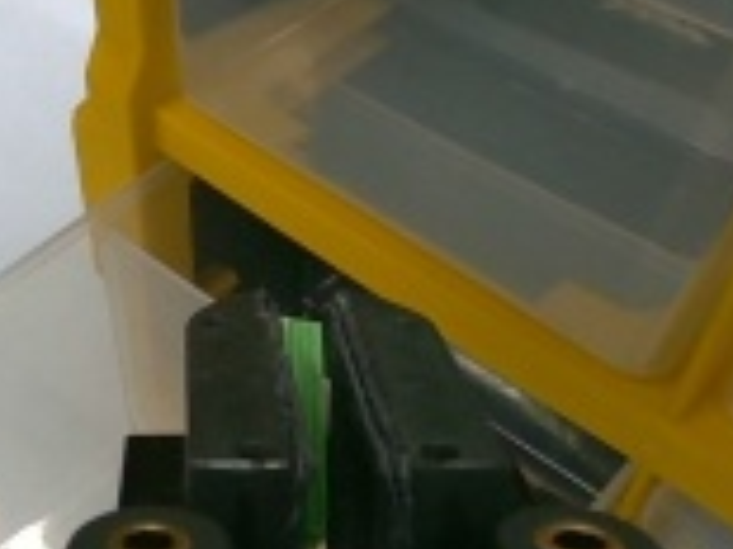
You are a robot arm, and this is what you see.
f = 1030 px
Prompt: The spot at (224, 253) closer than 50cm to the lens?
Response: yep

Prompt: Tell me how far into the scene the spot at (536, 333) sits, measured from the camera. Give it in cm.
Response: Roughly 18.1cm.

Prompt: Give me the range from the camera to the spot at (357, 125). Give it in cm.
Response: The depth is 19.1cm.

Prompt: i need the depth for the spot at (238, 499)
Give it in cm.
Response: It's roughly 7.6cm from the lens.

